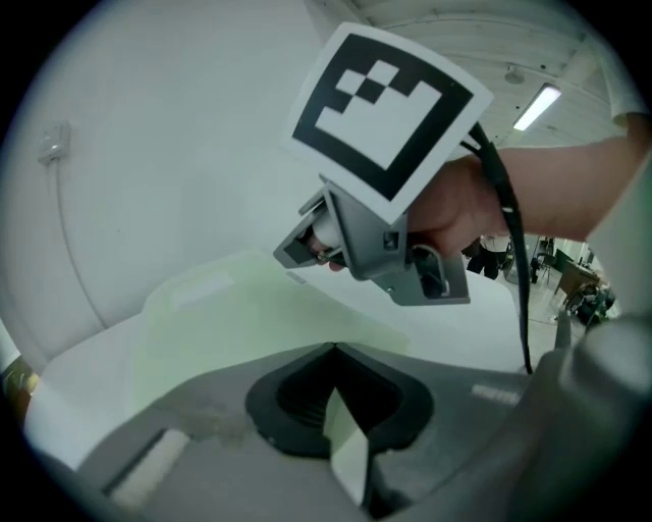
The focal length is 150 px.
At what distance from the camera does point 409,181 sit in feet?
0.20

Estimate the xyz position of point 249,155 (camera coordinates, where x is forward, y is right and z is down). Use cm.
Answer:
(41.7, -27.4, -37.1)

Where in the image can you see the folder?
[225, 317]

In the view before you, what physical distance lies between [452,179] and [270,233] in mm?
583

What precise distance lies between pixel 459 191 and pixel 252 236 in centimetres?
56.8

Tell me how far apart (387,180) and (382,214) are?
0.02 metres

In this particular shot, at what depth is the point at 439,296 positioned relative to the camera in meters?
0.11

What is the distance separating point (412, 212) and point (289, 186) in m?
0.61

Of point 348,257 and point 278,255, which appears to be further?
point 278,255

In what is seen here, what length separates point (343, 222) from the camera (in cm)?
9.0

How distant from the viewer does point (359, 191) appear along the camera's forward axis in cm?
7.2

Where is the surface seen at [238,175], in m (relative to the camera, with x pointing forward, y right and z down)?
(0.416, -0.299, -0.293)

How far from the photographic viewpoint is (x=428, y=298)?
113mm

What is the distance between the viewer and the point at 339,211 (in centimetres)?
8.7

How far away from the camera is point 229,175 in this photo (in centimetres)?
39.4

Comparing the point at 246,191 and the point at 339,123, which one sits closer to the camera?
the point at 339,123

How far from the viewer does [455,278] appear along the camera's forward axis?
4.54 inches

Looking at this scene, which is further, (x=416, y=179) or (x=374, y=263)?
(x=374, y=263)
